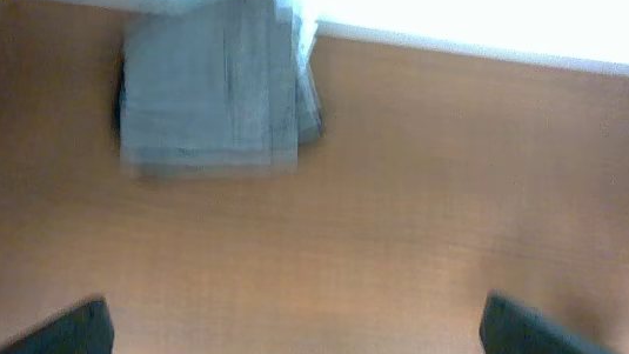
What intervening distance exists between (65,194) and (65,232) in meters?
0.055

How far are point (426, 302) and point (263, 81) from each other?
0.380 m

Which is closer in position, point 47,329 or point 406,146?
point 47,329

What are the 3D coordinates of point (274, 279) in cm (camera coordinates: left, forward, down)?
(5.3, 49.8, 13.4)

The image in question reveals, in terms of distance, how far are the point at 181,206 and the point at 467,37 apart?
586 millimetres

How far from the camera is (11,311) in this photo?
44.4cm

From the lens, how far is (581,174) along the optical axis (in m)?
0.624

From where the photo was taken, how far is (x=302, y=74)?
56.7 cm

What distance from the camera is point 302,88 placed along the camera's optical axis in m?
0.561

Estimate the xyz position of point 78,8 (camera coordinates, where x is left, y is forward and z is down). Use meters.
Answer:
(0.415, 0.651, -0.295)

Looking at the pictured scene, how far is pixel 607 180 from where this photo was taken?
62.5 centimetres

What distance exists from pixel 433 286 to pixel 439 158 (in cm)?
20.0

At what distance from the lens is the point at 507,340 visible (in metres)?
0.085

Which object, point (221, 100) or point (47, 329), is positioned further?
point (221, 100)

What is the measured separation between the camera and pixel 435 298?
514mm

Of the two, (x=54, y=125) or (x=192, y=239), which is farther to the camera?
(x=54, y=125)

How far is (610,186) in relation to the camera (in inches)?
24.43

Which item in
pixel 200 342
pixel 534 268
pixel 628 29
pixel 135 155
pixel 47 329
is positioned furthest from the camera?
pixel 628 29

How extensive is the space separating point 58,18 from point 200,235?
1.549 ft

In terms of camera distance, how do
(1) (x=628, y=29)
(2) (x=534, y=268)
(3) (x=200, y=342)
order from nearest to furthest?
(3) (x=200, y=342), (2) (x=534, y=268), (1) (x=628, y=29)

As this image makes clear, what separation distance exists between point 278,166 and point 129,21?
37.7cm

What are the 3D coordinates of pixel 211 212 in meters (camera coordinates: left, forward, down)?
(0.144, 0.527, 0.049)

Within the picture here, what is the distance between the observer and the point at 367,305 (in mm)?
499
